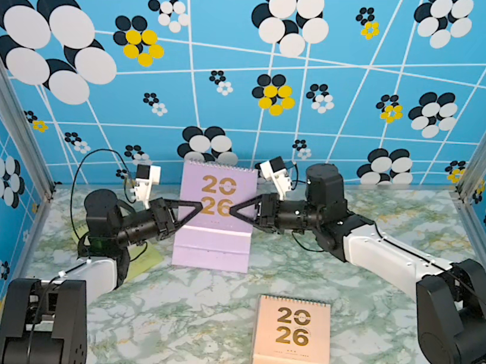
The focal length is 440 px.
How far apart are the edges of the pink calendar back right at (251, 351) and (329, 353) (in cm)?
15.6
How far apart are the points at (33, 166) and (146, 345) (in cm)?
60.7
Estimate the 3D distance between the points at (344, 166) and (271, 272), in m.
0.390
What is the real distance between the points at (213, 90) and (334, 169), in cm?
41.8
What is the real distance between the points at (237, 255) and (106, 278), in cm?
26.6
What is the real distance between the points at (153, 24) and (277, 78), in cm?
30.1
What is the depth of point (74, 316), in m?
0.529
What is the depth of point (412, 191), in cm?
123.0
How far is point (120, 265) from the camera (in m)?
0.761
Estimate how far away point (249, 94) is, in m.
1.053
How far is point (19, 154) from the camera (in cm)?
113.5
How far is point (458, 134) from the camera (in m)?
1.123
